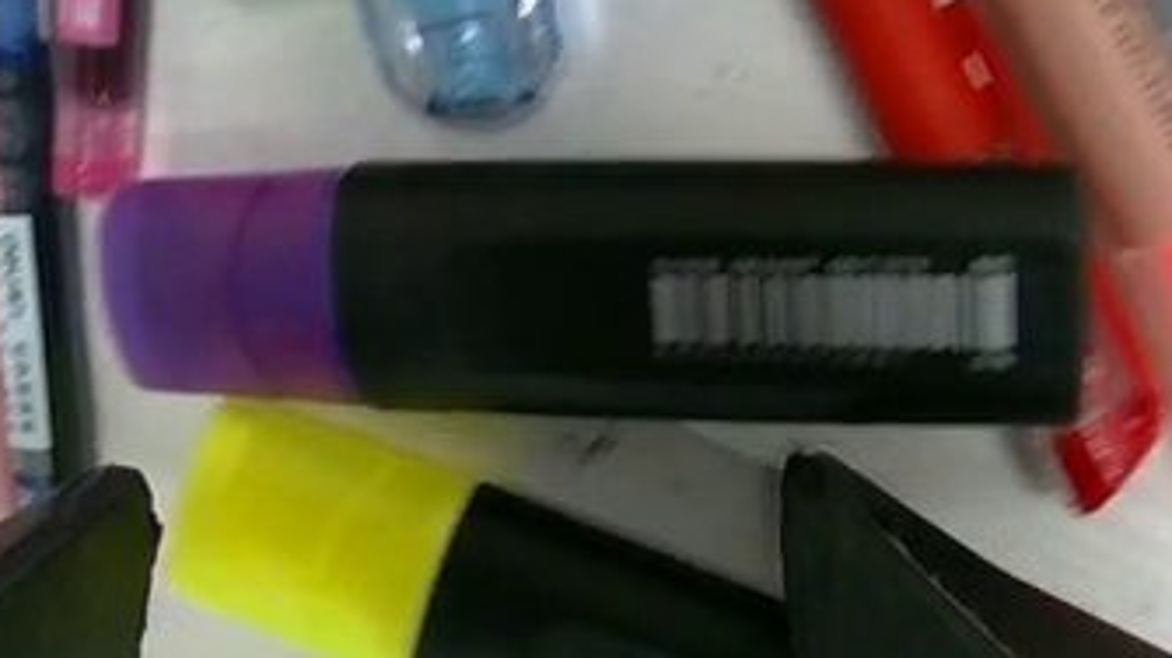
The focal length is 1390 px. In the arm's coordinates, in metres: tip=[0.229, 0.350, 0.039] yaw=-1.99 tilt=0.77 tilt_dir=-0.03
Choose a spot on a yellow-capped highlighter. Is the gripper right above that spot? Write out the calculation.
Yellow-capped highlighter: pixel (316, 558)
Where the gripper would land: (488, 472)
Offset right in the image ≈ -0.018 m
Offset up in the image ≈ -0.009 m
Image right, in the arm's axes = (cos(yaw), sin(yaw)) = (cos(-1.99), sin(-1.99)) = (-0.407, -0.913)
Image up, in the arm's axes = (-sin(yaw), cos(yaw)) = (0.913, -0.407)
Move = offset right × image right + offset up × image up = -0.018 × (-0.407, -0.913) + (-0.009) × (0.913, -0.407) = (-0.001, 0.020) m
New position = tip + move = (0.229, 0.350) + (-0.001, 0.020) = (0.228, 0.370) m
Distance to move = √((-0.001)² + 0.020²) = 0.02002 m
Lined up (within 0.02 m)? 0.02002 ≥ 0.02, so no
